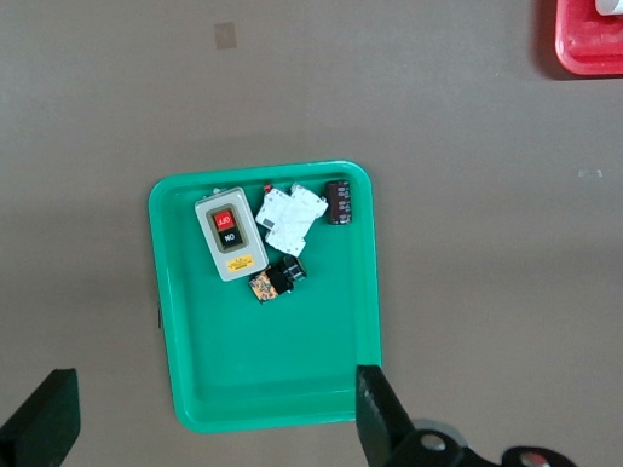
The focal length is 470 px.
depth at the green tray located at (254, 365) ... 61.0 cm
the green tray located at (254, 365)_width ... 26.3 cm
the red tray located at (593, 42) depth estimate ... 55.2 cm
